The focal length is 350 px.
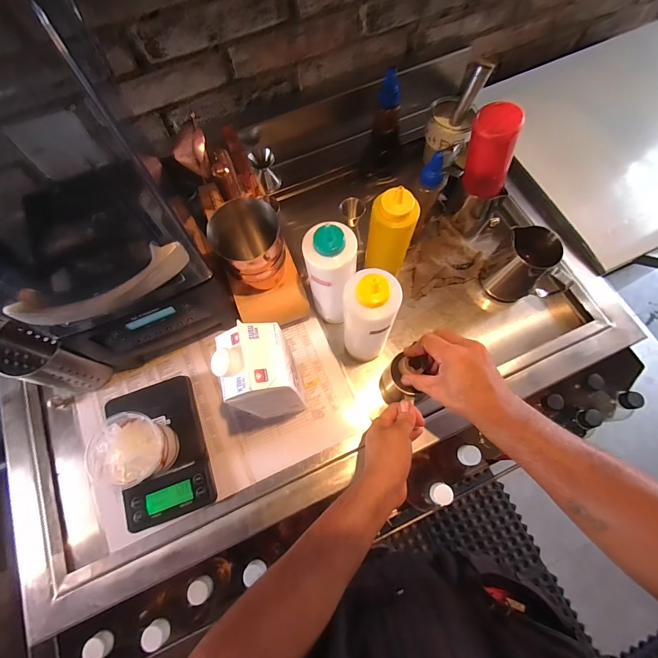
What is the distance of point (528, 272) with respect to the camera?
0.577 metres

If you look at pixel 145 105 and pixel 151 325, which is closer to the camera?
pixel 151 325

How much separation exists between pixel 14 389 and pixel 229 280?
399mm

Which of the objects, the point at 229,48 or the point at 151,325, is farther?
the point at 229,48

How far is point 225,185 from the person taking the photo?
18.00 inches

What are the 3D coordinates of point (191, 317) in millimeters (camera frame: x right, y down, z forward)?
(-199, -17, 504)

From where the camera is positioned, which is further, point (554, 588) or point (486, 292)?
point (554, 588)

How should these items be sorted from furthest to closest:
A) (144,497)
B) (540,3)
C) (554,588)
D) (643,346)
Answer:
(643,346), (554,588), (540,3), (144,497)

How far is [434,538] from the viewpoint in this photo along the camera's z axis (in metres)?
1.250

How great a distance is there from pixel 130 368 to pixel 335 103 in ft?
2.111

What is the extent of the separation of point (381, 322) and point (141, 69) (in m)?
0.517

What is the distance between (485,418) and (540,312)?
324mm

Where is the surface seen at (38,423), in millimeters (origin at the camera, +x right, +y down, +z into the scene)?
(-457, 148, 545)

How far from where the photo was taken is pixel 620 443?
1.384 m

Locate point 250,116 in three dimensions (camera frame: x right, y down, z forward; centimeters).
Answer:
(-14.8, -40.0, 65.2)

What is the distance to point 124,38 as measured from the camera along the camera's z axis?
478 mm

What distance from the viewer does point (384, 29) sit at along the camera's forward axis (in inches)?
23.87

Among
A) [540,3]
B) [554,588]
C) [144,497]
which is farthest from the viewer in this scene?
[554,588]

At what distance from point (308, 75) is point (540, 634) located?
851mm

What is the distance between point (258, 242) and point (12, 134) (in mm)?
289

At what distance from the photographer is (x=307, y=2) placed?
0.526 meters

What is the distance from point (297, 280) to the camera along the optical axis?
0.537 metres

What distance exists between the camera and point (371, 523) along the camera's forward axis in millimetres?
369
